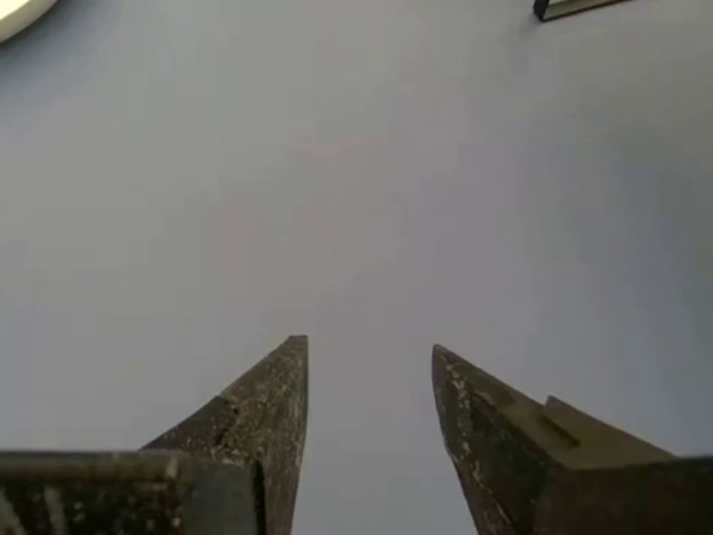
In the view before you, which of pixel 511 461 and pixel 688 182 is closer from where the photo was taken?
pixel 511 461

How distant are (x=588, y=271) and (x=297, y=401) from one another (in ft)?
0.653

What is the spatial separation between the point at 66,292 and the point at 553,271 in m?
0.236

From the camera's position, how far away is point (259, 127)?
0.263m

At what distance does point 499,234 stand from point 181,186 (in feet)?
0.539

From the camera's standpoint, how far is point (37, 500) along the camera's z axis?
0.118 ft

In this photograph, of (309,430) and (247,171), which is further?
(247,171)

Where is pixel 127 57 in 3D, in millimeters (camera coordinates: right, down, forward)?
(-137, -125, 277)

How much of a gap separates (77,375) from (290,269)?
0.109 metres

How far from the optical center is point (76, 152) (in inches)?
9.92

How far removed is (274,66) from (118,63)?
93 millimetres

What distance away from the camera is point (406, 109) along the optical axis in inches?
10.69

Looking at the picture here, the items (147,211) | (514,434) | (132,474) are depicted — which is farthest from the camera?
(147,211)

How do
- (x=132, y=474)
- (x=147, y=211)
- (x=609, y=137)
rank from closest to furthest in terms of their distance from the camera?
(x=132, y=474), (x=147, y=211), (x=609, y=137)

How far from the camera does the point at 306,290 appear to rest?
230 mm

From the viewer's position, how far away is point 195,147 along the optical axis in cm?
25.6

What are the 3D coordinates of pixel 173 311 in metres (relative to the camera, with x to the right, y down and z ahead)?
(-0.087, 0.021, 0.223)

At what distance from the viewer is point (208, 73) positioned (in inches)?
10.82

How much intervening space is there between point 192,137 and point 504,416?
0.236 meters

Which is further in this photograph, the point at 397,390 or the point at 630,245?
the point at 630,245

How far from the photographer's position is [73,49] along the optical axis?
0.910ft

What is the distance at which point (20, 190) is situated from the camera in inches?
9.52

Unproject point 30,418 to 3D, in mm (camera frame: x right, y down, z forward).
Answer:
(-145, 67, 202)
